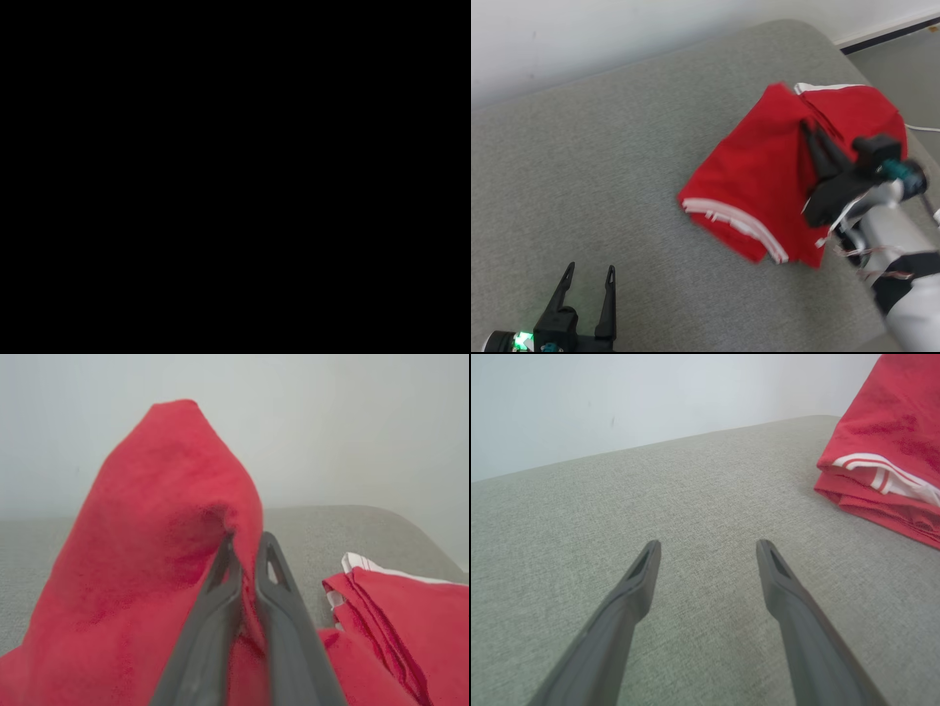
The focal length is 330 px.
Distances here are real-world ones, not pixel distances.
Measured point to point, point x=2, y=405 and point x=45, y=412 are 0.059 metres apart.
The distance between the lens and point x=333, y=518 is 0.414 metres.
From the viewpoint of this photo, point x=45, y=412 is 0.505 metres away.
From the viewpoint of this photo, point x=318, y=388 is 0.495 metres away.
